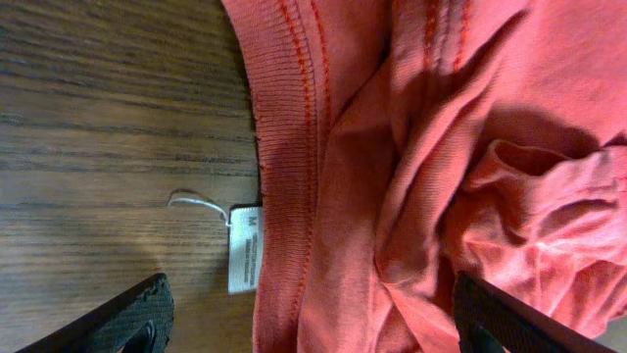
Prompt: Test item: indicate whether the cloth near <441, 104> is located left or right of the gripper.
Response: Right.

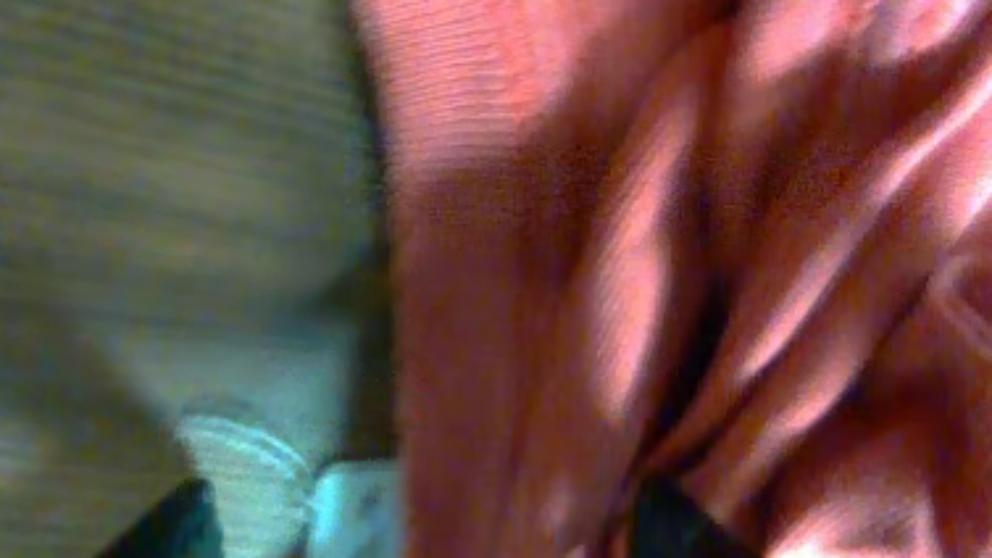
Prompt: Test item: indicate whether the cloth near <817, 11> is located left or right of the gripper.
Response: Right.

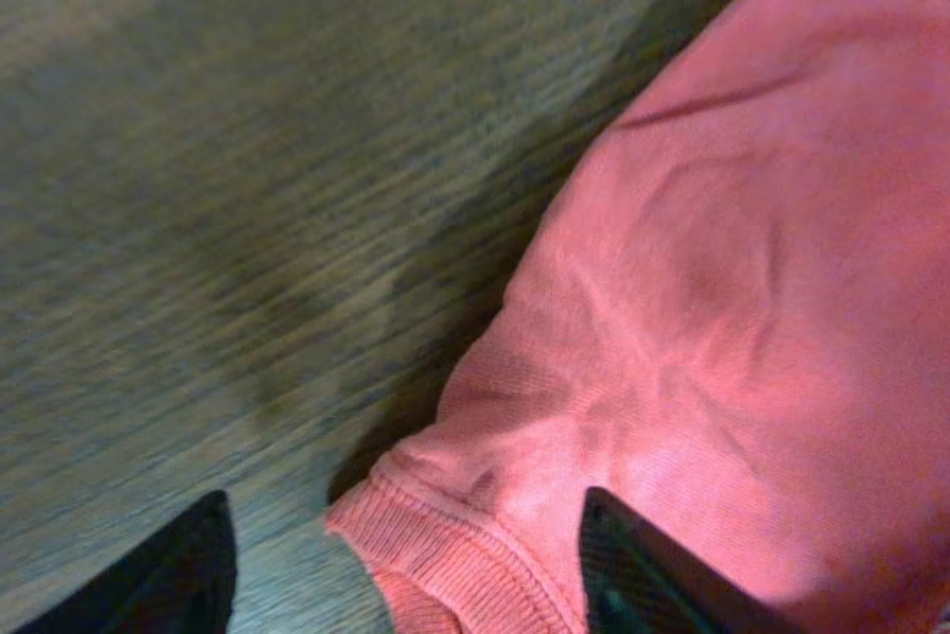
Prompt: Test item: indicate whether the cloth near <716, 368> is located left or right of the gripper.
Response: Right.

